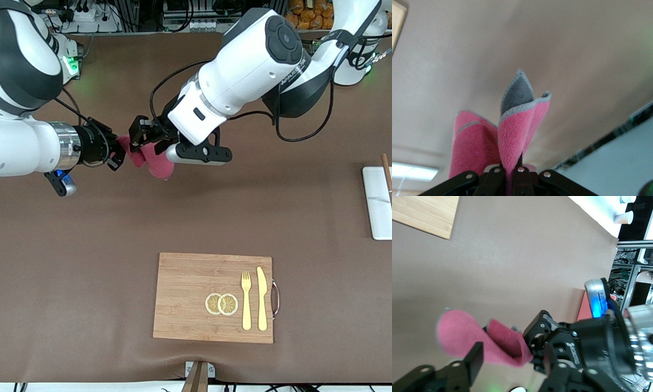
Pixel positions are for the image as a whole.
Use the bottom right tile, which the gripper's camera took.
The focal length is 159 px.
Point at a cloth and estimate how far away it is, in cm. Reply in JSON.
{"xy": [473, 330], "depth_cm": 18.7}
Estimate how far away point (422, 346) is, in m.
0.473
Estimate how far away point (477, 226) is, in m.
0.496
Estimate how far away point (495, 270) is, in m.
0.570
